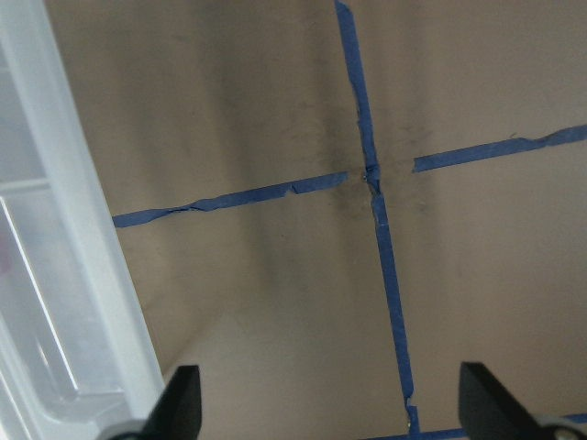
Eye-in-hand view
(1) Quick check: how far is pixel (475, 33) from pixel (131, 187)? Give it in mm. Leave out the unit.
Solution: 258
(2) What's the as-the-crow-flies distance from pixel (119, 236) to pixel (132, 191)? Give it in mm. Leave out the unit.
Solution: 39
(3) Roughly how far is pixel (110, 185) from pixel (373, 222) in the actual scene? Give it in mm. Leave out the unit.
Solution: 196
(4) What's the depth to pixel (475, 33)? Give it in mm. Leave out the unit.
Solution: 267
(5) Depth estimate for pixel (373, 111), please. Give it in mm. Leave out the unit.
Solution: 286
